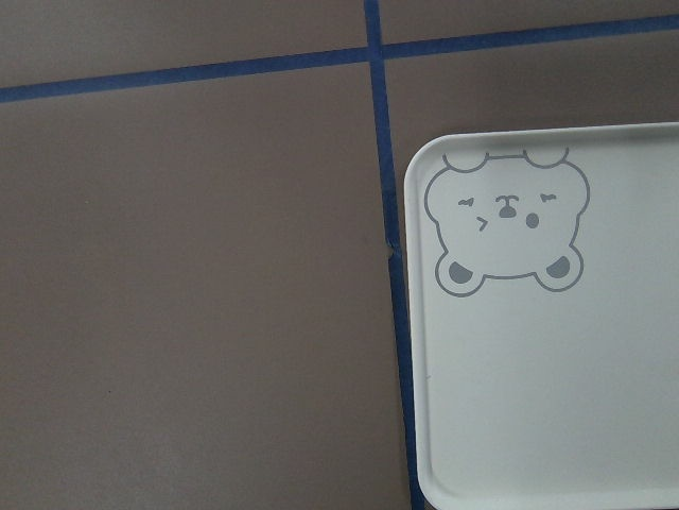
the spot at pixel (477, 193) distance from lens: 343 millimeters
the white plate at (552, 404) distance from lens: 351 millimeters
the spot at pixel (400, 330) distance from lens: 352 millimeters
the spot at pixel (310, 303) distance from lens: 353 millimeters
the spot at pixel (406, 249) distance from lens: 348 millimeters
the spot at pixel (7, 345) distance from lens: 360 millimeters
